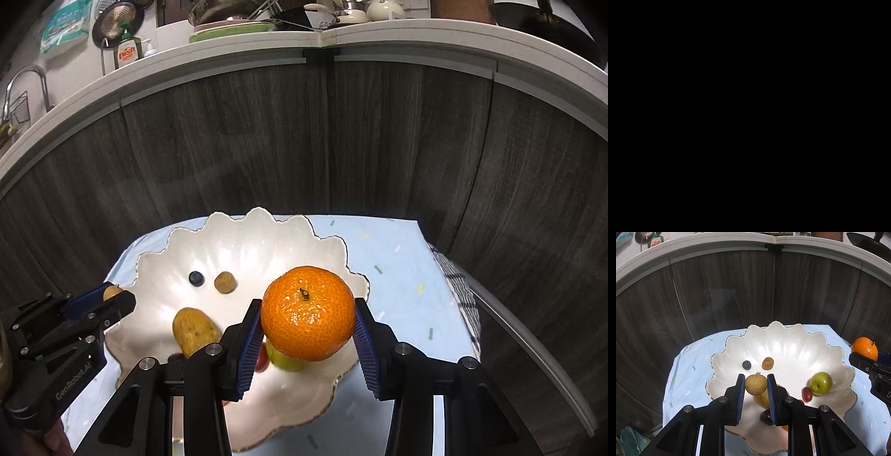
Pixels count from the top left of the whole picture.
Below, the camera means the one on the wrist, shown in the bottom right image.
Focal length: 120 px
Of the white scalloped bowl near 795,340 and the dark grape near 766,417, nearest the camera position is the dark grape.
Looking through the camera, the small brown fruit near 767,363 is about 25.3 cm away.
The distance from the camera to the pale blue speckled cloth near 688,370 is 26.5 cm.
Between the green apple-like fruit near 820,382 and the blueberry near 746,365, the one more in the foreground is the green apple-like fruit.
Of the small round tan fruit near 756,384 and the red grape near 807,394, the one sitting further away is the red grape.
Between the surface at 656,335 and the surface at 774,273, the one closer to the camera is the surface at 656,335.
